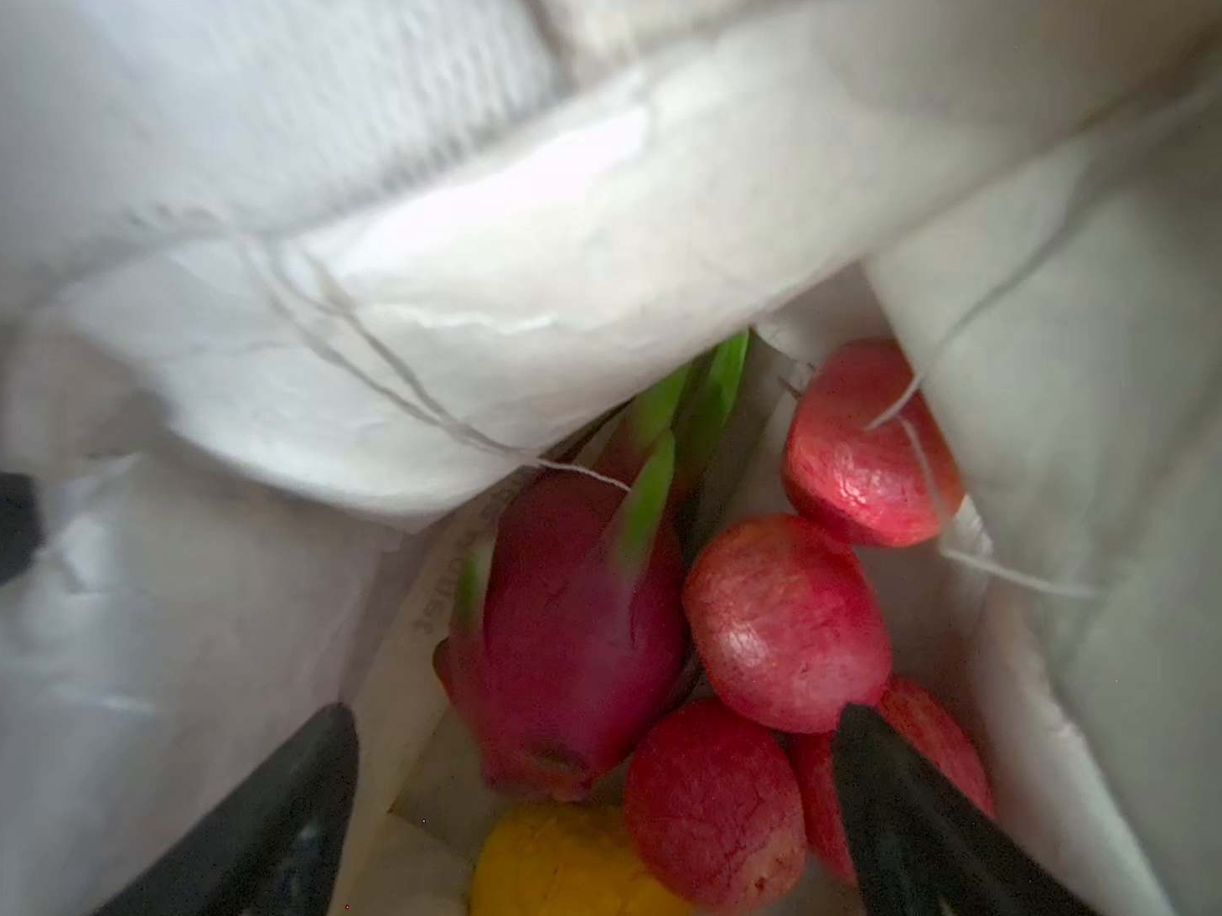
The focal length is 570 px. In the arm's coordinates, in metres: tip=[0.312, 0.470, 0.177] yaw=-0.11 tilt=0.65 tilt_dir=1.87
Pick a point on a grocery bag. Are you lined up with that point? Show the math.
Grocery bag: at (650, 192)
Spot straight below the gripper: (669, 615)
Error right in the picture ≈ 0.020 m (measured in the arm's xy plane; from this camera angle, the point appears left of the landing spot)
Error up in the picture ≈ 0.066 m
Picture right, in the arm's axes = (cos(yaw), sin(yaw)) = (cos(-0.11), sin(-0.11)) = (0.994, -0.110)
Picture up, in the arm's axes = (-sin(yaw), cos(yaw)) = (0.110, 0.994)
Move = error right × picture right + error up × picture up = 0.020 × (0.994, -0.110) + 0.066 × (0.110, 0.994) = (0.027, 0.063) m
New position = tip + move = (0.312, 0.470) + (0.027, 0.063) = (0.339, 0.533) m
Distance to move = √(0.027² + 0.063²) = 0.069 m
Lined up (within 0.02 m)? 0.069 ≥ 0.02, so no
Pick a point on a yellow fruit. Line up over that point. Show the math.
Yellow fruit: at (565, 881)
Spot straight below the gripper: (669, 615)
Error right in the picture ≈ -0.038 m
Error up in the picture ≈ -0.084 m
Picture right, in the arm's axes = (cos(yaw), sin(yaw)) = (cos(-0.11), sin(-0.11)) = (0.994, -0.110)
Picture up, in the arm's axes = (-sin(yaw), cos(yaw)) = (0.110, 0.994)
Move = error right × picture right + error up × picture up = -0.038 × (0.994, -0.110) + (-0.084) × (0.110, 0.994) = (-0.047, -0.079) m
New position = tip + move = (0.312, 0.470) + (-0.047, -0.079) = (0.265, 0.391) m
Distance to move = √((-0.047)² + (-0.079)²) = 0.092 m
Lined up before moving (within 0.02 m)? 0.092 ≥ 0.02, so no
